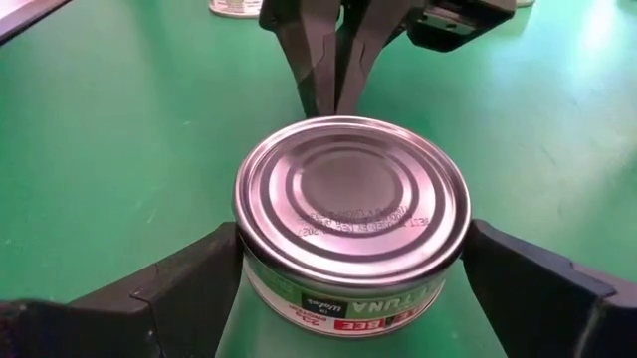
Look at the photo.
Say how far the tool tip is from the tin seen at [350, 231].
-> 1.6 centimetres
